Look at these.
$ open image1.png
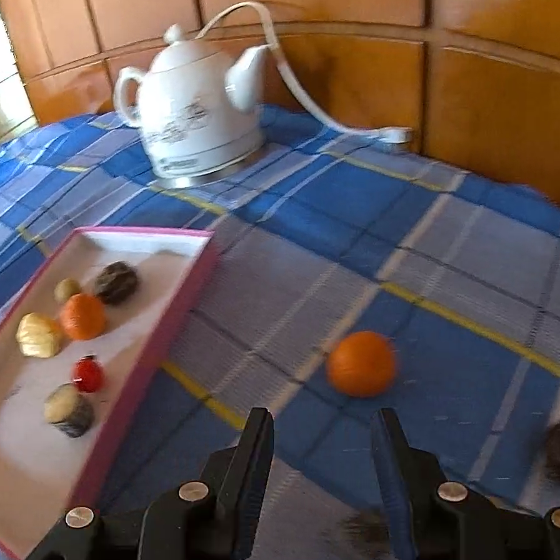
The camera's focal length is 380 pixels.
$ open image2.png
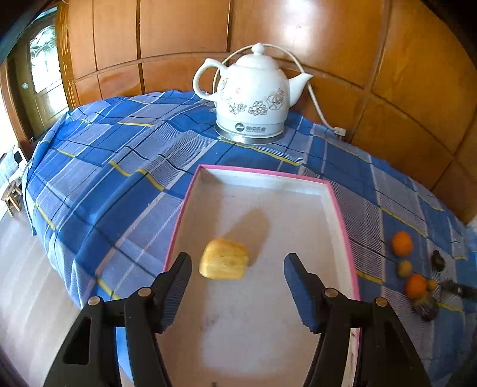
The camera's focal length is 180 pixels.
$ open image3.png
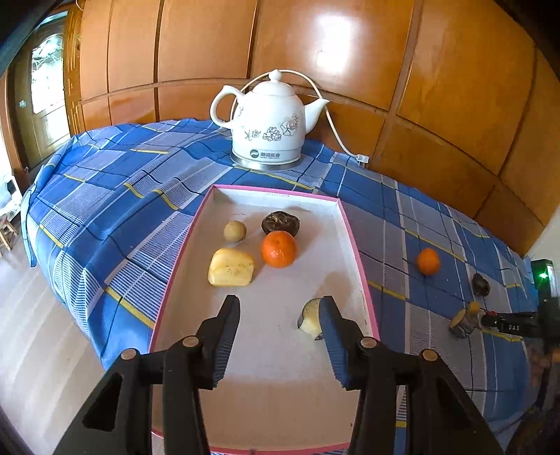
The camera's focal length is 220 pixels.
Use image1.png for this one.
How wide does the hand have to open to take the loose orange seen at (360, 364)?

4.4 cm

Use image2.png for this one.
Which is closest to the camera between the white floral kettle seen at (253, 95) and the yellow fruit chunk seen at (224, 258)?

the yellow fruit chunk

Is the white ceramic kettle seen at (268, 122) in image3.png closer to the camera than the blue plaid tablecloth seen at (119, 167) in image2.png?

no

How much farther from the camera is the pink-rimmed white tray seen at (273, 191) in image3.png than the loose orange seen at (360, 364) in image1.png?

7.0 cm

